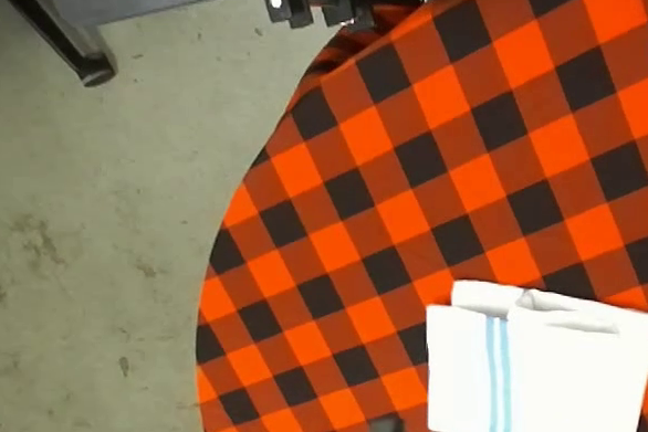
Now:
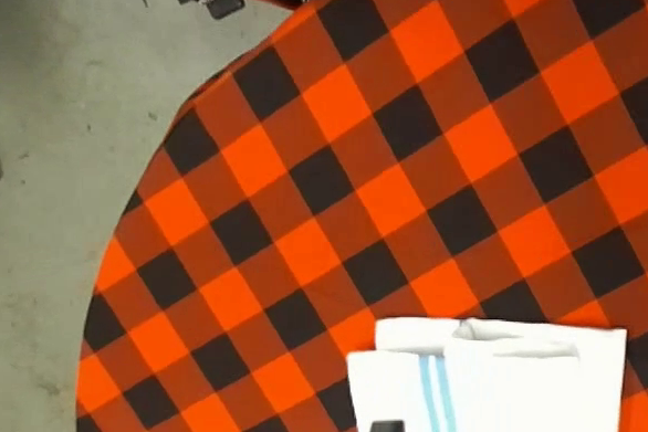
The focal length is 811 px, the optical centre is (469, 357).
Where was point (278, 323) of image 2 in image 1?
[371, 271]
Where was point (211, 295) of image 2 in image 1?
[319, 241]
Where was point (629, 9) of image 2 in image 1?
out of view
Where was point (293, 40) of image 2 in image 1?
[410, 39]
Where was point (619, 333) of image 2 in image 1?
out of view
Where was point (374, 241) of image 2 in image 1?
[459, 215]
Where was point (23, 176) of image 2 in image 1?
[136, 75]
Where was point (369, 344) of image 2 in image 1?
[446, 299]
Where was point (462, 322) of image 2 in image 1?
[526, 291]
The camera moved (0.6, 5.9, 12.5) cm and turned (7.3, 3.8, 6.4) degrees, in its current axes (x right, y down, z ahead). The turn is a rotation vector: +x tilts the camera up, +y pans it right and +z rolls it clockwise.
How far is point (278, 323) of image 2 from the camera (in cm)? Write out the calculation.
Same point in image 1: (371, 271)
Lens distortion: small
Corrected for the turn = (371, 271) rotated by (-7.3, -3.8, -6.4) degrees = (313, 389)
Parallax in y = 389 - 323 = 66 px
Pixels from centre = 389 - 357 = 32 px
Depth = (focal length * move down - pixels from centre * move ahead) / parallax = (811 * 5.9 - 32 * 12.5) / 66 = (4784.9 - 400) / 66 = 4384.9 / 66 = 66.4 cm
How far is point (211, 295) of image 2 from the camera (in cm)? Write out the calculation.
Same point in image 1: (319, 241)
Lens distortion: small
Corrected for the turn = (319, 241) rotated by (-7.3, -3.8, -6.4) degrees = (258, 364)
Parallax in y = 364 - 295 = 69 px
Pixels from centre = 364 - 357 = 7 px
Depth = (focal length * move down - pixels from centre * move ahead) / parallax = (811 * 5.9 - 7 * 12.5) / 69 = (4784.9 - 87.5) / 69 = 4697.4 / 69 = 68.1 cm
